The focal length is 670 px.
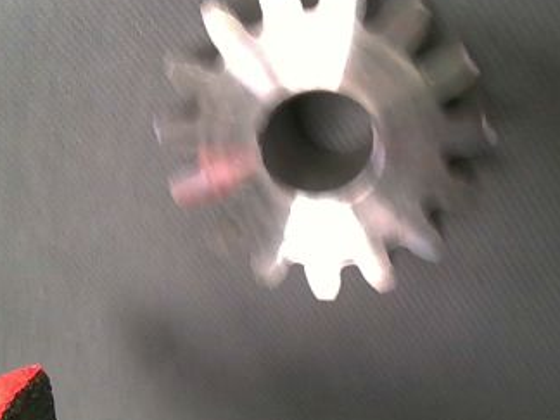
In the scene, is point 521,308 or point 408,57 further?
point 521,308

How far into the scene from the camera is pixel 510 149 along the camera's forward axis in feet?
0.333

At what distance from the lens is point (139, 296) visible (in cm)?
12.4

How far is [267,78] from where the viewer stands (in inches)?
3.23

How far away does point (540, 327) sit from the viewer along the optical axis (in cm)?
11.1

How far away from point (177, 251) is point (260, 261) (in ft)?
0.104

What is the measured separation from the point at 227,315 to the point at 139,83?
4.3 cm

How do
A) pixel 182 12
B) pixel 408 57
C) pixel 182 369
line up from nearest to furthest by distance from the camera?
pixel 408 57, pixel 182 12, pixel 182 369

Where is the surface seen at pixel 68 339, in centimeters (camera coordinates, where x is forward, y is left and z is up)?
(13.0, 4.1, -2.5)

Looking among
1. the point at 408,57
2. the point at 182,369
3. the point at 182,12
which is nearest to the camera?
the point at 408,57

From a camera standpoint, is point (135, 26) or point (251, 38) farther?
point (135, 26)

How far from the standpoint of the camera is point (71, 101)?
4.41 inches

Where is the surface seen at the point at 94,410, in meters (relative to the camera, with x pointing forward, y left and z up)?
(0.136, 0.038, -0.041)

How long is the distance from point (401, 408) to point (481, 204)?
42mm

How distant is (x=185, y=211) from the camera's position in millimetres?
116

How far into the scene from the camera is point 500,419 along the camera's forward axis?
4.68 inches

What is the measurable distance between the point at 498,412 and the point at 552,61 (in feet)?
0.206

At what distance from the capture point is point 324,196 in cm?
8.7

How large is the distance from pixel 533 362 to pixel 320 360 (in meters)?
0.038

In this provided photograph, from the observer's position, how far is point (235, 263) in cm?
11.8

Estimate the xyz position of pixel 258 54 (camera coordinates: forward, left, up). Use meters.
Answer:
(0.081, 0.002, 0.019)

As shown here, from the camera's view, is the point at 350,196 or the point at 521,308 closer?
the point at 350,196
